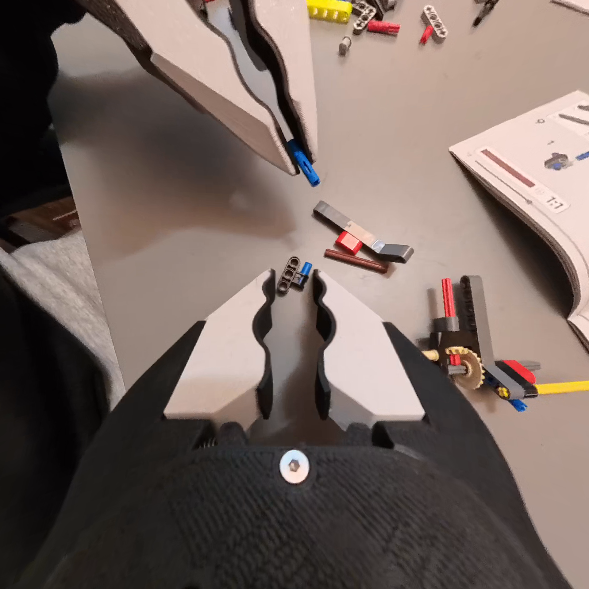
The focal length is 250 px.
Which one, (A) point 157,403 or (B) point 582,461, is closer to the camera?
(A) point 157,403

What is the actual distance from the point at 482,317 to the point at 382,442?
0.11 m

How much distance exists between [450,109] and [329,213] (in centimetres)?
12.1

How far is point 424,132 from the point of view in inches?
6.80

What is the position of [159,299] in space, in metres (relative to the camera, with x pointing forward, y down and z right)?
(0.157, 0.003, -0.085)

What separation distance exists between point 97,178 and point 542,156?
0.29 metres

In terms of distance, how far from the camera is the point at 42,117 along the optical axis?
0.18 meters

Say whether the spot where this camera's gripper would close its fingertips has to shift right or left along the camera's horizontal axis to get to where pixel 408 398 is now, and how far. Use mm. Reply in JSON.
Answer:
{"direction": "right", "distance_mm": 31}

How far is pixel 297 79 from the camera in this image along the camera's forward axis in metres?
0.10

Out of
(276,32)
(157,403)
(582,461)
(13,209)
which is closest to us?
(157,403)

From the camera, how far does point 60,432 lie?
15.6cm

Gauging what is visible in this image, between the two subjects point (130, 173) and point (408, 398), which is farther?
point (130, 173)

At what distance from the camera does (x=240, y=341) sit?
0.08m

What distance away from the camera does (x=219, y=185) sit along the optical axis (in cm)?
17.0

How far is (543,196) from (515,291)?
57mm

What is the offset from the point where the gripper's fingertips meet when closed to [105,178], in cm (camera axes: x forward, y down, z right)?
(2.1, -6.7, -13.3)

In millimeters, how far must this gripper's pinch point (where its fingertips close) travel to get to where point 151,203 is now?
110

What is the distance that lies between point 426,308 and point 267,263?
10.2 cm

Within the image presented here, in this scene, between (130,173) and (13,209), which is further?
(13,209)

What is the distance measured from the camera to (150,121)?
18.1cm

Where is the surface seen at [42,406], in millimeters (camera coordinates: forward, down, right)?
(150, 68, -153)

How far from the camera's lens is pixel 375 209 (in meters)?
0.16

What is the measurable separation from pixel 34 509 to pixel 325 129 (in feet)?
0.93

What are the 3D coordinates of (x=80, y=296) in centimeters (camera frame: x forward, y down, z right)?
(22.2, 0.2, -19.2)

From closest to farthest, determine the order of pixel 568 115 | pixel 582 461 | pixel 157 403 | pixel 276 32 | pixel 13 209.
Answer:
pixel 157 403 → pixel 276 32 → pixel 582 461 → pixel 568 115 → pixel 13 209

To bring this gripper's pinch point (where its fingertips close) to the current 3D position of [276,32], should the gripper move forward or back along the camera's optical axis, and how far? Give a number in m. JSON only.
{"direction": "back", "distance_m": 0.065}

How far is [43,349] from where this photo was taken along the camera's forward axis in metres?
0.18
